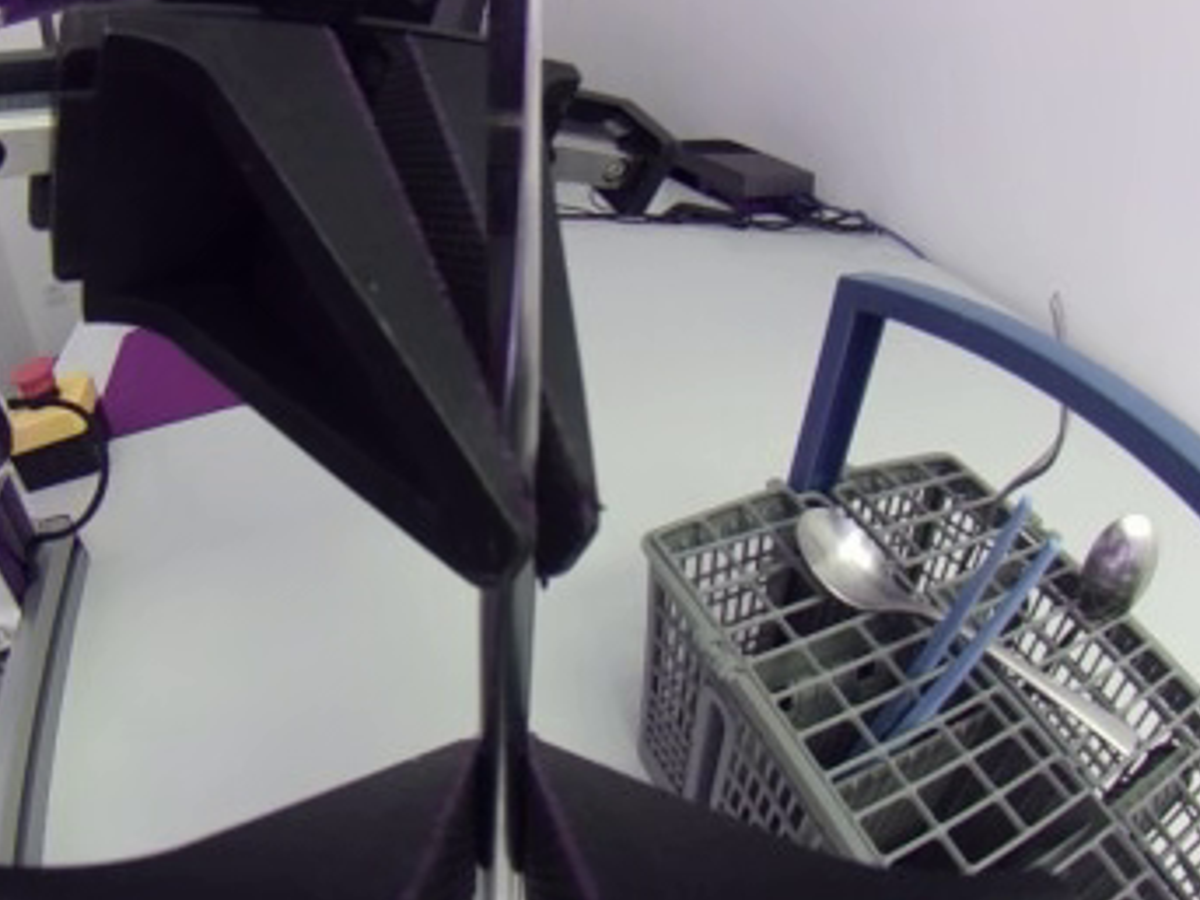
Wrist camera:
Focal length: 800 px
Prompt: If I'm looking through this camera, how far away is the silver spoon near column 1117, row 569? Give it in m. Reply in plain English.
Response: Around 0.205 m.

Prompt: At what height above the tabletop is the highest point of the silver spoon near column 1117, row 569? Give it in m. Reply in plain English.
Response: It reaches 0.155 m.

